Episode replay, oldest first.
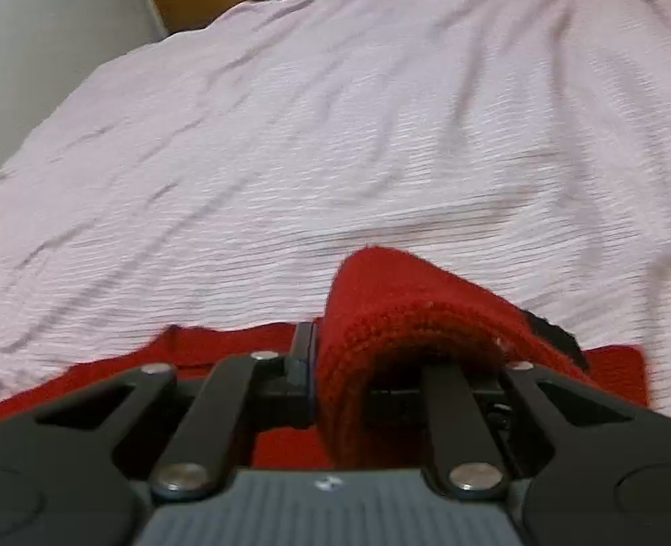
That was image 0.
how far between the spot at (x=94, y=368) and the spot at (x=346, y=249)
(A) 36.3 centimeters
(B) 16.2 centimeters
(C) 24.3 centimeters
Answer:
(C) 24.3 centimeters
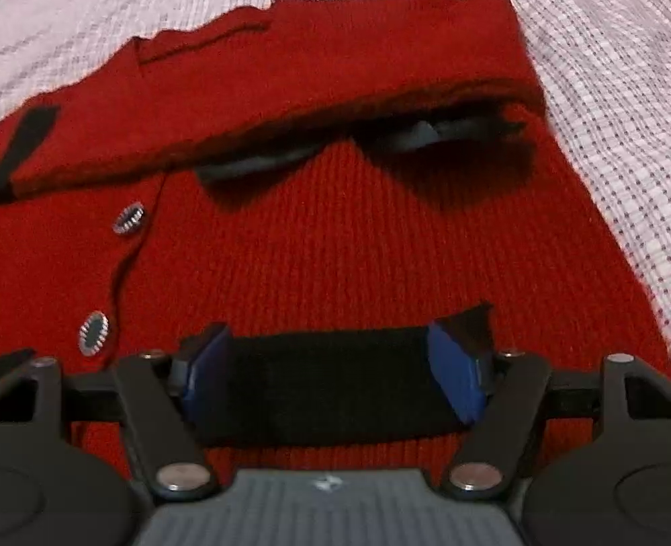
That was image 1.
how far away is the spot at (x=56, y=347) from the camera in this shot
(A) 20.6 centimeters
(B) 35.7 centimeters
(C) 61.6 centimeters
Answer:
(A) 20.6 centimeters
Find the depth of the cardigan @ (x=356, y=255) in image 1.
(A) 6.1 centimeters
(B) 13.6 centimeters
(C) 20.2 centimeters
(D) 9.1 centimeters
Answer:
(C) 20.2 centimeters
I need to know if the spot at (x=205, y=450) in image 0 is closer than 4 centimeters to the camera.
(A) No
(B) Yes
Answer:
(A) No
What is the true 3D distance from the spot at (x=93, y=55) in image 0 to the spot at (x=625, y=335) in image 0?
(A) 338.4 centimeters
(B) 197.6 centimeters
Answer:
(A) 338.4 centimeters
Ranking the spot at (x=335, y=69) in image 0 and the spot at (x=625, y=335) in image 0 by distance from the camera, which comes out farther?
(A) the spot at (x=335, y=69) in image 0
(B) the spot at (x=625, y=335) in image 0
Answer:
(A) the spot at (x=335, y=69) in image 0
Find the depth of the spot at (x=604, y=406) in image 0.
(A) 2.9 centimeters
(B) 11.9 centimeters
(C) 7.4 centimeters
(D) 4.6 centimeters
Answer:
(C) 7.4 centimeters
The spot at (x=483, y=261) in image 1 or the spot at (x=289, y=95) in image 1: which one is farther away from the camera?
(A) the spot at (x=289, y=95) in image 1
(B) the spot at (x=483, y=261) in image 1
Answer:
(A) the spot at (x=289, y=95) in image 1
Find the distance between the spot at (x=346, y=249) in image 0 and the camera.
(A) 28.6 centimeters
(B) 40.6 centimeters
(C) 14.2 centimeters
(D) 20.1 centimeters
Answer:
(B) 40.6 centimeters
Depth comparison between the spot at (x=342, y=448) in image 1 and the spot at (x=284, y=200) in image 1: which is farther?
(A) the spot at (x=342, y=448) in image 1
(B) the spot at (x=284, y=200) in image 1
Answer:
(B) the spot at (x=284, y=200) in image 1
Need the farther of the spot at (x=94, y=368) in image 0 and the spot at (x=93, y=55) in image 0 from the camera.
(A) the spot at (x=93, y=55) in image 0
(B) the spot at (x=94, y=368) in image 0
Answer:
(A) the spot at (x=93, y=55) in image 0
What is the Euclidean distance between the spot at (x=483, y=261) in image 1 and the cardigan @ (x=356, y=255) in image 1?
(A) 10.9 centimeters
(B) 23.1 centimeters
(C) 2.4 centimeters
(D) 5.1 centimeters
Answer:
(D) 5.1 centimeters
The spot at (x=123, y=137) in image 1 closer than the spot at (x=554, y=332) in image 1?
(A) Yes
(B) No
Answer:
(B) No
